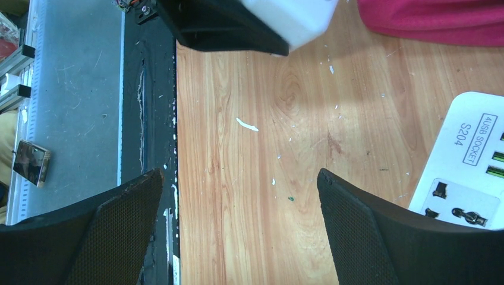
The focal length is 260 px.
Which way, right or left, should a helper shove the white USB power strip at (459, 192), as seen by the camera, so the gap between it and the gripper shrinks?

left

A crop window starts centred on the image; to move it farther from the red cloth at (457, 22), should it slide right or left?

left

